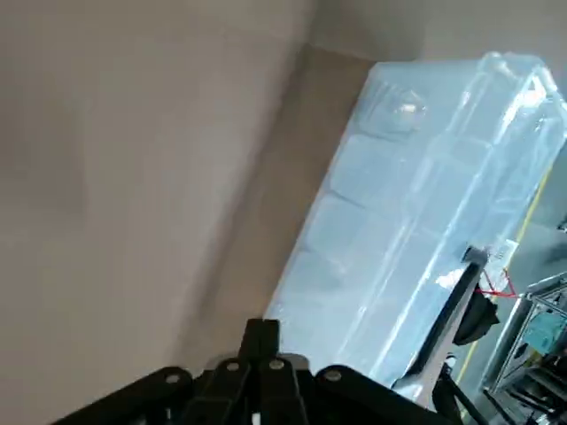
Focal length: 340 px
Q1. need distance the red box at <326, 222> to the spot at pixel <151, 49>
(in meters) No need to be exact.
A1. No red box in this image.

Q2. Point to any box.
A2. <425, 240>

